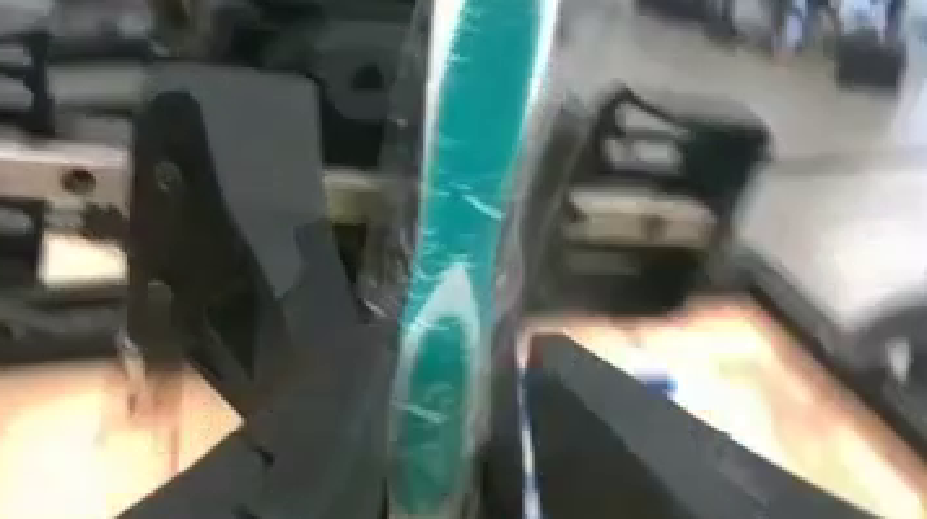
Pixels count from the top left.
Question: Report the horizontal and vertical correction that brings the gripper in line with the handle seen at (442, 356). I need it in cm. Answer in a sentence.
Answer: Shift it 0.4 centimeters to the left and 0.5 centimeters up.

